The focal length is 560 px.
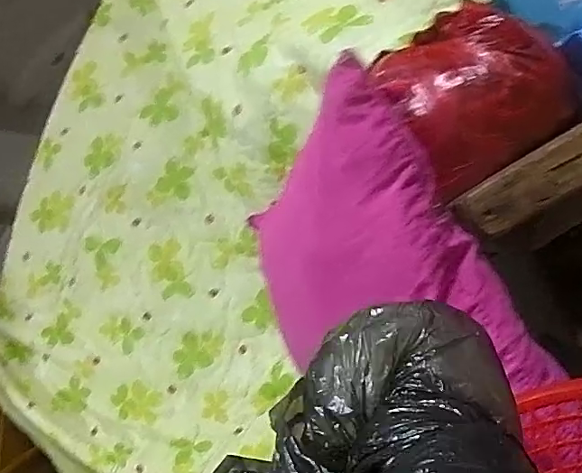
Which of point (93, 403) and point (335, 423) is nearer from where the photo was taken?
point (335, 423)

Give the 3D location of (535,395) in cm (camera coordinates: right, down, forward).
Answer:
(14.1, 9.1, 29.0)

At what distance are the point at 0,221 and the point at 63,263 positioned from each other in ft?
10.798

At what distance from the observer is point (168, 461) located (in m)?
1.106

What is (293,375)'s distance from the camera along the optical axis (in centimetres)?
108.7

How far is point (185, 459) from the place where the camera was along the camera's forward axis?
1.099 m

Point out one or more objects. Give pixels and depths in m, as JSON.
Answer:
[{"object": "crumpled black plastic bag", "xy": [430, 469], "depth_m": 0.099}]

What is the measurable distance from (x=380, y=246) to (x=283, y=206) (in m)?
0.173

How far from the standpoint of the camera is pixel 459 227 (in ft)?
1.275

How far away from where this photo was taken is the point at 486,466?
98mm

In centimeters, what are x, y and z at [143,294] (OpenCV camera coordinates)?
(-34.8, 11.8, 126.8)

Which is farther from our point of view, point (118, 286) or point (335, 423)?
point (118, 286)

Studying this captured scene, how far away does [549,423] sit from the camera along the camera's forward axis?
0.287 metres

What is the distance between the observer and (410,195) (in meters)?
0.340

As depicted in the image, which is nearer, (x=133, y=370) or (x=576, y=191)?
(x=576, y=191)

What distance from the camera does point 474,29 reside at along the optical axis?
0.439m

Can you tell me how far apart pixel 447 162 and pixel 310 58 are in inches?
14.59

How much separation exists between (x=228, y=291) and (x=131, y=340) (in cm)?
27.3
